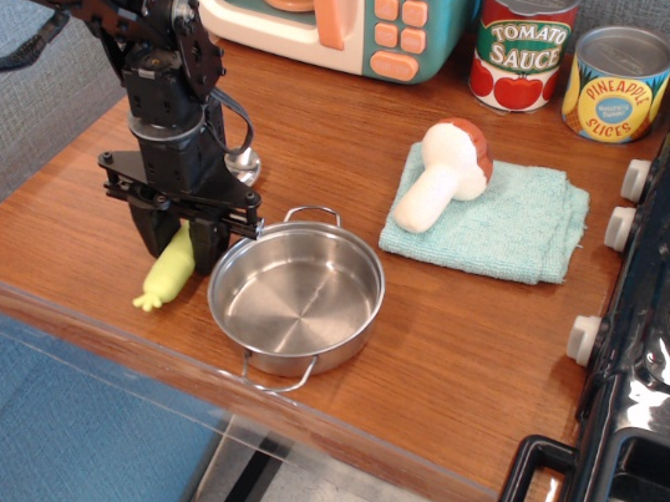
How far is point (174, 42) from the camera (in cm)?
35.1
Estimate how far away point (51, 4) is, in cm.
27.8
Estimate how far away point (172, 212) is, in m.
0.450
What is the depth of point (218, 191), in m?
0.428
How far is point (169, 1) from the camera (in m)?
0.334
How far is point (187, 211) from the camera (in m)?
0.444
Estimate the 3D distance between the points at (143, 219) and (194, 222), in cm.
3.6
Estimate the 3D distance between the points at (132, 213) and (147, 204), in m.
0.013
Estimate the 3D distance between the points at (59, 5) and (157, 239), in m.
0.207
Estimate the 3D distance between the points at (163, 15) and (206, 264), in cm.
17.1
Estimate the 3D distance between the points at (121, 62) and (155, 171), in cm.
6.4
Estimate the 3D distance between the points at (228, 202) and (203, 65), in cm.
7.9
